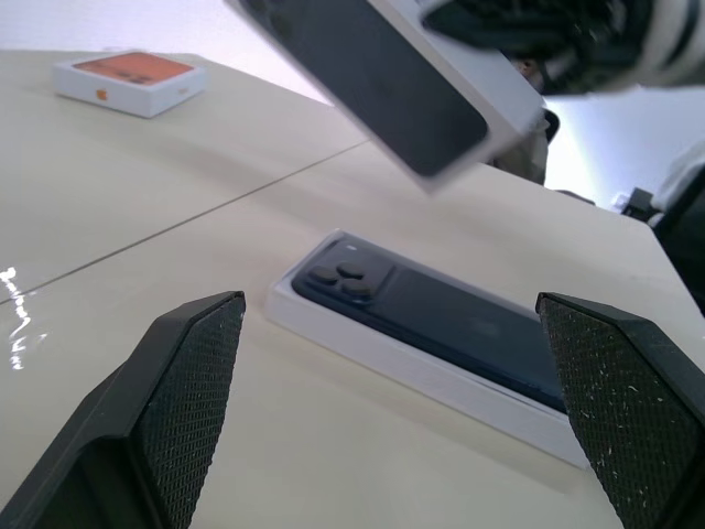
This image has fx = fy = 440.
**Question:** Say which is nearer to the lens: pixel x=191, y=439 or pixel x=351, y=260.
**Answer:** pixel x=191, y=439

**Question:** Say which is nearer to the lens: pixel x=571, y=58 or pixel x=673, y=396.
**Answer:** pixel x=673, y=396

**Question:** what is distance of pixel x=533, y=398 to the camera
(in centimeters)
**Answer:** 20.3 cm

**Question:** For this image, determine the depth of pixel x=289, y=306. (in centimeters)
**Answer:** 22.6 cm

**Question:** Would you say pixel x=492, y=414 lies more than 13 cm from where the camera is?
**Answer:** yes

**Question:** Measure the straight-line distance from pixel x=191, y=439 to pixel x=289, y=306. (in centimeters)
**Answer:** 15.4 cm

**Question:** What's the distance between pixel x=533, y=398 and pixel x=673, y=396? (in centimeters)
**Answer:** 15.4 cm

